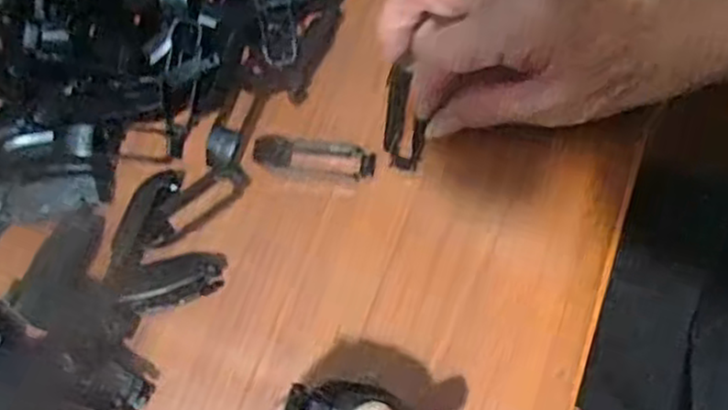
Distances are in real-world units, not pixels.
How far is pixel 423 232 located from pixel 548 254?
0.057 metres

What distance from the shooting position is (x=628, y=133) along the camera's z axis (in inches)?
13.03

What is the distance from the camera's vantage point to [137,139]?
1.164ft

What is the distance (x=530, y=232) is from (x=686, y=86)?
90mm

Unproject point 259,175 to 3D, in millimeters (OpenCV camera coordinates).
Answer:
(-50, -14, 353)

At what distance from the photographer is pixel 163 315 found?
0.326m

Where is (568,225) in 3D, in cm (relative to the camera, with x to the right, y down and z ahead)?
(9.1, 0.9, 33.0)

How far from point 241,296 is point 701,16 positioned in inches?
9.05

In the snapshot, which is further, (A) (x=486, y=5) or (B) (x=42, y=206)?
(B) (x=42, y=206)

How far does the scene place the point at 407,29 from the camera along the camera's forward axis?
0.325 metres

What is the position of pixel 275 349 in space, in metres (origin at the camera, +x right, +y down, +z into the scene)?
(-0.039, 0.063, 0.320)

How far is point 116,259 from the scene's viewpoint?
12.80 inches

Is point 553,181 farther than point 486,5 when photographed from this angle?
Yes

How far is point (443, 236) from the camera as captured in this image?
33.6cm

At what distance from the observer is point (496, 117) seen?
32.7cm

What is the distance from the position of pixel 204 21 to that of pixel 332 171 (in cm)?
9.8

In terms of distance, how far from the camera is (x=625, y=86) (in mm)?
312

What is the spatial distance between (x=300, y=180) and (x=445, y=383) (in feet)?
0.378

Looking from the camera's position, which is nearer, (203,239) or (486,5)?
(486,5)

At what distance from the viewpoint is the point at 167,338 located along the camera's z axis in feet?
1.058

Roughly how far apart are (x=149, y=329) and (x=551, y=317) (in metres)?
0.177
